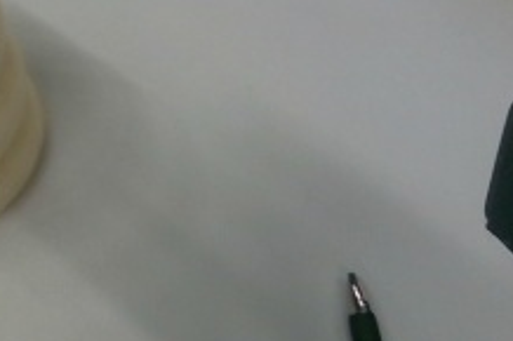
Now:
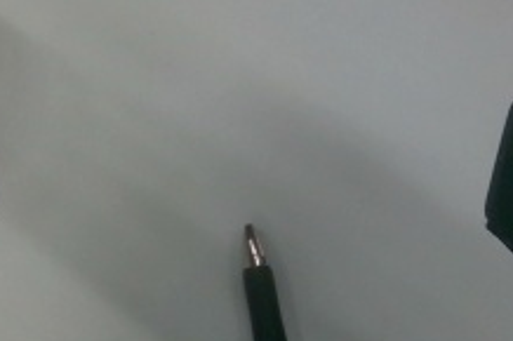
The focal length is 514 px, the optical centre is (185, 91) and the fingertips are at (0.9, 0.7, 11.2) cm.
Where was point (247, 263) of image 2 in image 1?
[352, 309]
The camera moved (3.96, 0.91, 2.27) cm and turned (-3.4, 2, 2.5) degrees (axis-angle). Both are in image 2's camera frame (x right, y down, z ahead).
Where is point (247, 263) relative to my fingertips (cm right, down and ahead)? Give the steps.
In image 1: (352, 309)
Lens distortion: small
Without the rotation = (352, 309) rotated by (3.4, -2, -2.5) degrees = (337, 265)
Parallax in x = 337 - 247 = 90 px
Pixels from centre = 337 - 185 = 152 px
Depth = (focal length * move right - pixels from centre * move ahead) / parallax = (514 * 3.96 - 152 * 2.27) / 90 = (2035.44 - 345.04) / 90 = 1690.4 / 90 = 18.8 cm
Right of the camera = (x - centre x) * depth / focal length = (247 - 185) * 18.8 / 514 = 2.3 cm
Down from the camera = (y - centre y) * depth / focal length = (263 - 91) * 18.8 / 514 = 6.3 cm
From the fingertips = (right, down, depth) - fingertips = (2.3, 6.3, 18.8) - (0.9, 0.7, 11.2) = (1.4, 5.6, 7.6) cm
If I closed now, would that point be between the fingertips? no
